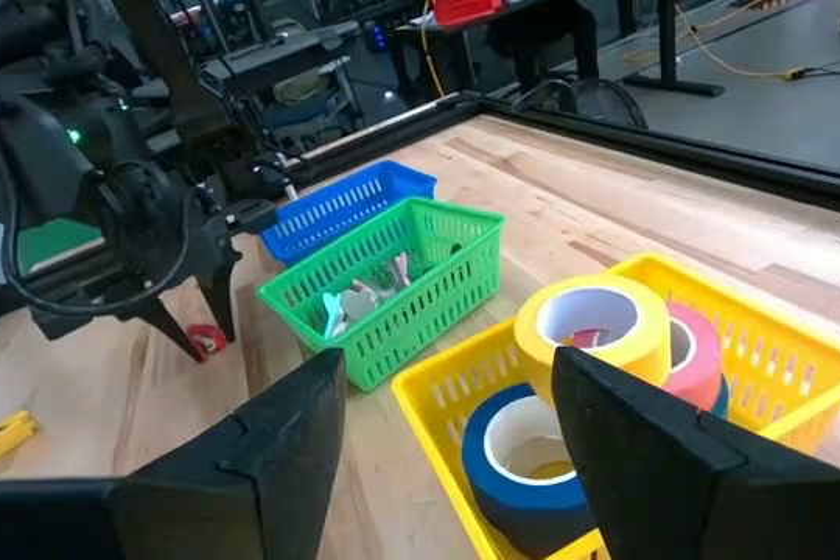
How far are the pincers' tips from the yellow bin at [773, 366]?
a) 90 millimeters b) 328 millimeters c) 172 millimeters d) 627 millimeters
c)
